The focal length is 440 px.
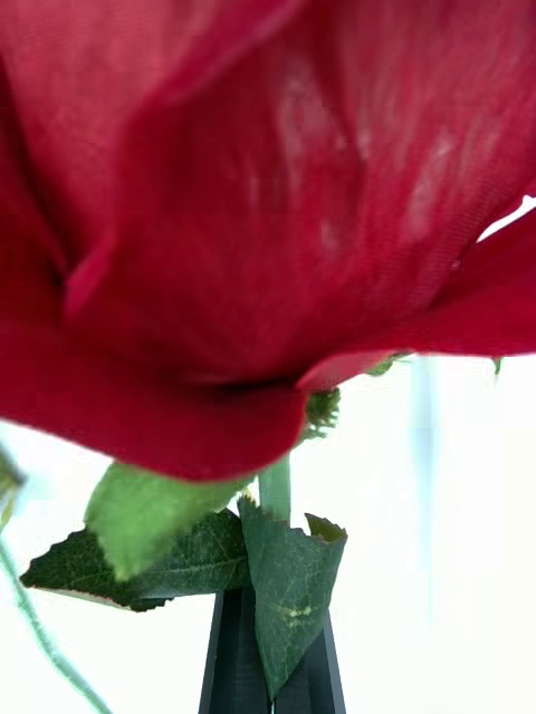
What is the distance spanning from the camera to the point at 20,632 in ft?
0.99

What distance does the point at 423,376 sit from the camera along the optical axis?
237 mm

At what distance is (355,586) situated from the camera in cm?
26.3

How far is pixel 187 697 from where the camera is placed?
0.958ft

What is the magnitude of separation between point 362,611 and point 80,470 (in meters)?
0.19

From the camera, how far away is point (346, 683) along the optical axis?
274mm

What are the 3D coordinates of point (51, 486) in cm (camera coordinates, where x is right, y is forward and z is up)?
(-13.5, 28.0, -8.2)

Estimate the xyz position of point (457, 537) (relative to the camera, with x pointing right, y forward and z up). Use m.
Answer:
(0.112, 0.249, -0.102)

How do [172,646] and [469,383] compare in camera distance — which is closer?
[469,383]

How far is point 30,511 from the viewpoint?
0.28 m

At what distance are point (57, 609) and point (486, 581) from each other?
275mm

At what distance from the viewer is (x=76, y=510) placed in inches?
10.98

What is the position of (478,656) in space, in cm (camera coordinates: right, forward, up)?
(12.9, 25.9, -17.8)

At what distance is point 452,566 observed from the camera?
25.2 cm

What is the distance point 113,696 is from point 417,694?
20.3 cm

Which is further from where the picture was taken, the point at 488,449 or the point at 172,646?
the point at 172,646

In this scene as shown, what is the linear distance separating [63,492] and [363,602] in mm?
199

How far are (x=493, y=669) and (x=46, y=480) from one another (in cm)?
29.7

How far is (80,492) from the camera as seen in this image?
27.7cm

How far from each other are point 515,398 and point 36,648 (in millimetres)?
350
